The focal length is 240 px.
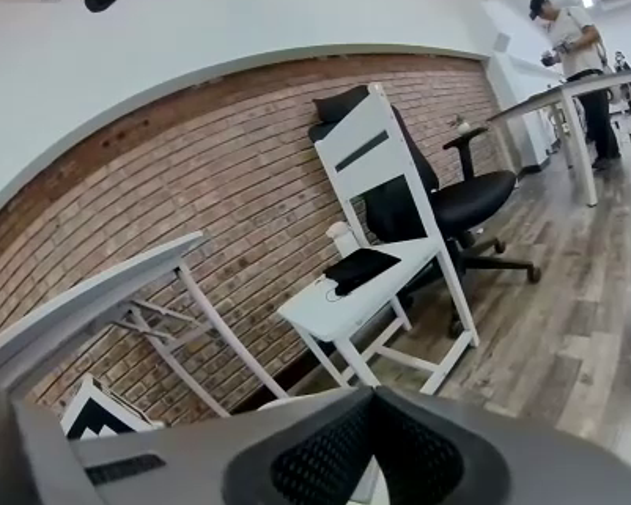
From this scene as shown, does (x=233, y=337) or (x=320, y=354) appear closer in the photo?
(x=233, y=337)

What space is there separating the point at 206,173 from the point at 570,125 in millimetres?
1839

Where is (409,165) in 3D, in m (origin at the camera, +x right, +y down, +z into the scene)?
(0.226, -0.222, 0.543)

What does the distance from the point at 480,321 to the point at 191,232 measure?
1191 mm

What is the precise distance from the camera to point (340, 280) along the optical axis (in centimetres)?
61.1

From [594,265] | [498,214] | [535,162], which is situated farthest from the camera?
[535,162]

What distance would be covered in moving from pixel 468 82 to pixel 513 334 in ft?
7.560

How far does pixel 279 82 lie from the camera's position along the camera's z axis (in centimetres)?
111.1

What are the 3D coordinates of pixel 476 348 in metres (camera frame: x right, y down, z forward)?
(0.509, 0.315, 0.610)

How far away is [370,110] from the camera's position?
562 mm

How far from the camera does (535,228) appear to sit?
0.972m

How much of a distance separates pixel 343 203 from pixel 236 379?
87.3 cm

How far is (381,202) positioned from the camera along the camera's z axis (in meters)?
0.788

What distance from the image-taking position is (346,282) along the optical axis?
1.868 ft

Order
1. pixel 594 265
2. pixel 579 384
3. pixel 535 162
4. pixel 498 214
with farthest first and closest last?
pixel 535 162
pixel 498 214
pixel 594 265
pixel 579 384

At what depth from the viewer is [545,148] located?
79.70 inches

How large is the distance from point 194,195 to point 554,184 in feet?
8.258

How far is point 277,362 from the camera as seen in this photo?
105.4cm

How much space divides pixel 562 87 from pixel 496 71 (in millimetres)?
1547

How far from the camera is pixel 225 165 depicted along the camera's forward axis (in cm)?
103.1

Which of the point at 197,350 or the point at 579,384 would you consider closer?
the point at 579,384

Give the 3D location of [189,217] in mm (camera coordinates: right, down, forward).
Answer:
(-523, -144, 976)

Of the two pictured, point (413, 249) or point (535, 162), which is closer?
point (413, 249)
